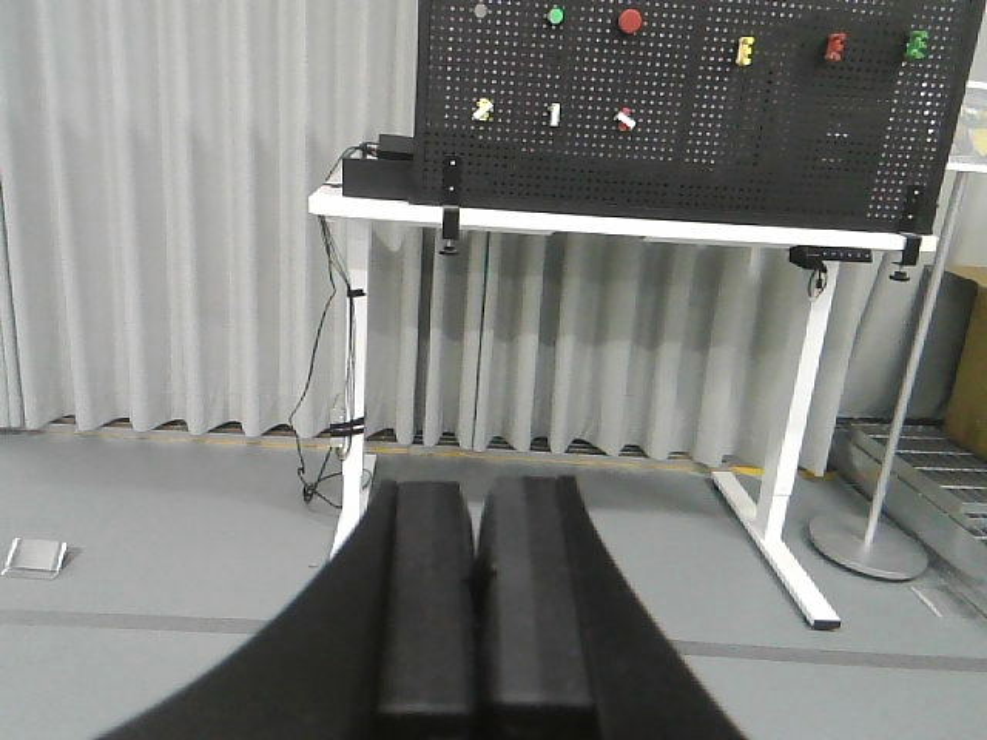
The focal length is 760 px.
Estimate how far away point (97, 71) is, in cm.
198.7
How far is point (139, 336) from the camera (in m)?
2.13
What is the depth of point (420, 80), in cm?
131.7
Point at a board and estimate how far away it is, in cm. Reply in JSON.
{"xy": [680, 137], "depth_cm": 137.2}
